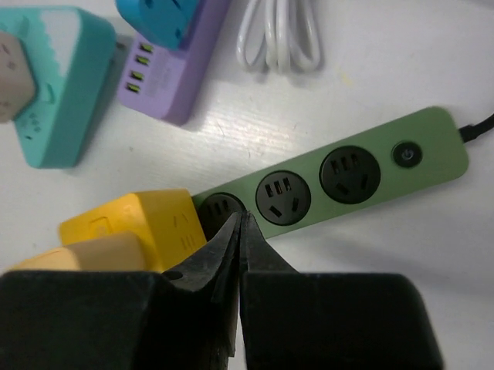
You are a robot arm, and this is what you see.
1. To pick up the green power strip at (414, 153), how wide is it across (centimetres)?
4.4
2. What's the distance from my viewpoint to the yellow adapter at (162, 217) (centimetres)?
17.0
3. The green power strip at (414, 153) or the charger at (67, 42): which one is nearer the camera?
green power strip
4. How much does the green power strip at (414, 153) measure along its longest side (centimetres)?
16.9
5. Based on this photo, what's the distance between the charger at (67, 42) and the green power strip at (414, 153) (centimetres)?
25.2
